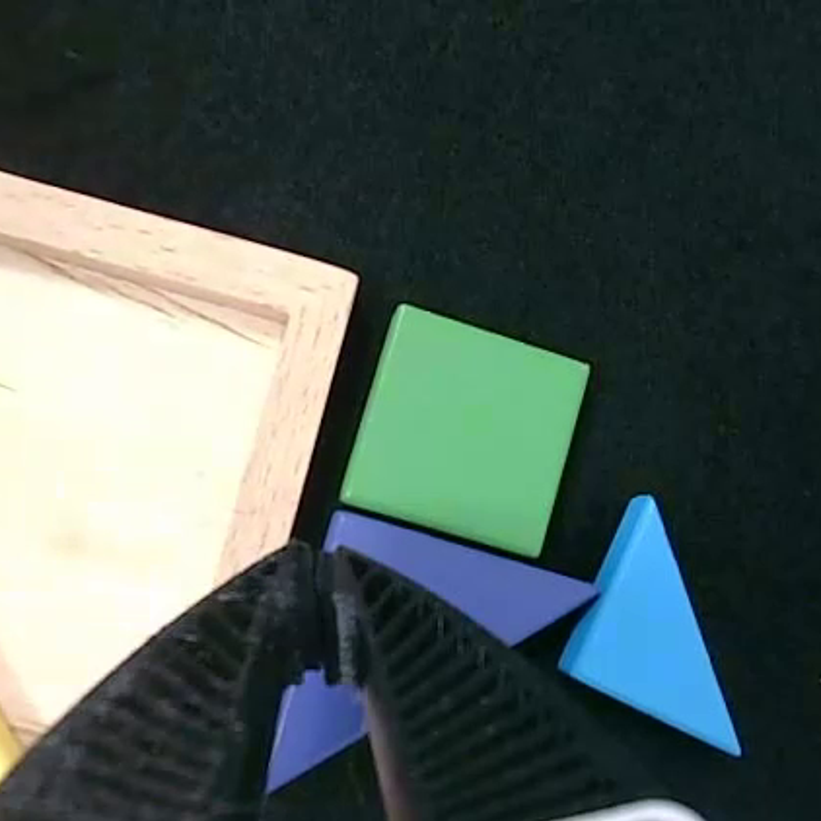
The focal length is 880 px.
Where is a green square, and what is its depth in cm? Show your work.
Position in the image: (469, 413)
Endpoints: (368, 402), (565, 459)
Apparent size = √((565 - 368)² + (459 - 402)²) = 205 px
Physical size ≈ 3.5 cm
Depth = focal length × physical size / apparent size = 880 × 3.5 / 205 = 15.0 cm
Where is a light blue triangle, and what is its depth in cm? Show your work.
Position in the image: (639, 650)
Endpoints: (563, 669), (697, 622)
Apparent size = √((697 - 563)² + (669 - 622)²) = 142 px
Physical size ≈ 2.5 cm
Depth = focal length × physical size / apparent size = 880 × 2.5 / 142 = 15.5 cm
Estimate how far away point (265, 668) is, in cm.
10.6
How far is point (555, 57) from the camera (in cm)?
16.5
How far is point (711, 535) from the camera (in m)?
0.163
